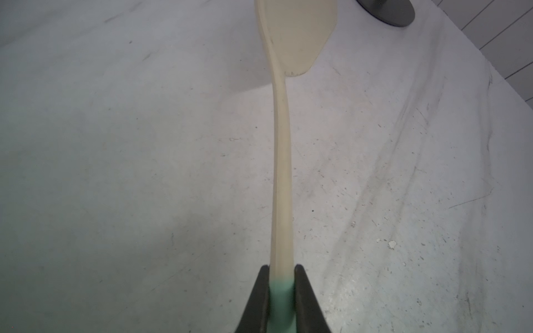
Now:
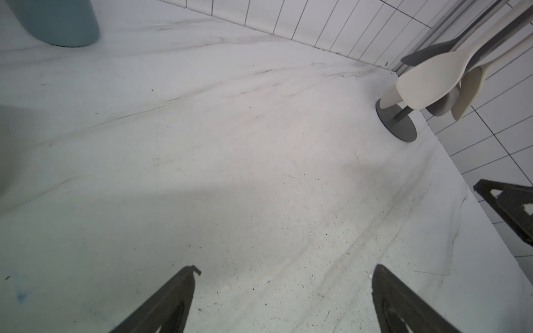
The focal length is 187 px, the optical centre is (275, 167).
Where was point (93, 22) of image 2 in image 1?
out of view
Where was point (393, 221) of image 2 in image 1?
[407, 149]
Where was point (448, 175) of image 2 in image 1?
[464, 57]
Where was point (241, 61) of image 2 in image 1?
out of view
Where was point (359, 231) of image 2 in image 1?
[362, 184]
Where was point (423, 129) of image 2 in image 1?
[421, 2]
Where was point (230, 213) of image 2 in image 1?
[126, 250]
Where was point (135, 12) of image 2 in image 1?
out of view
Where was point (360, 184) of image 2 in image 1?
[349, 111]
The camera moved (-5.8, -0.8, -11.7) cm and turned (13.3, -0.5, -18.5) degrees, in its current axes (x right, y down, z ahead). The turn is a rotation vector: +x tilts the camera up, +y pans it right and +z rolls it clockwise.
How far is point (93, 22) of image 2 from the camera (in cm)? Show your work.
Match in image 1: out of view, so can't triangulate
Depth ≈ 24.4 cm
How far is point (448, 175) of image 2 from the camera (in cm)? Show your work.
Match in image 1: (464, 57)
Lens distortion: small, but non-square pixels can throw off triangulation
Depth ≈ 49.8 cm
